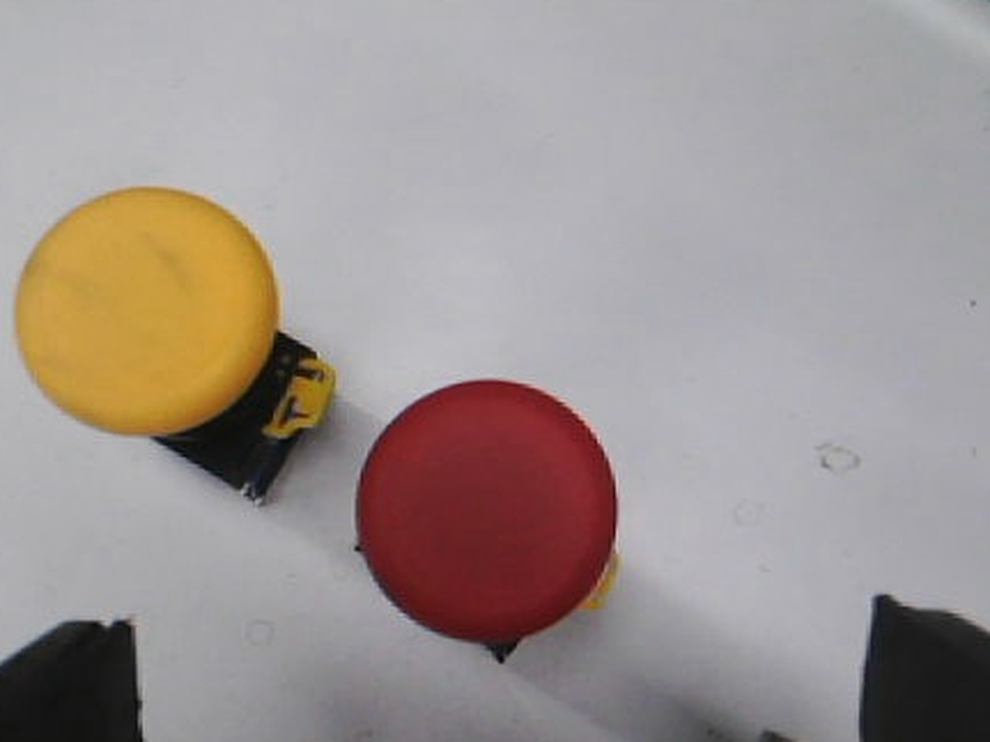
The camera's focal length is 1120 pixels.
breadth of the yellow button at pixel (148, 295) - 3.7 cm.
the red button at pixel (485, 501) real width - 3.8 cm.
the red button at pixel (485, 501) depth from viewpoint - 16.2 cm.
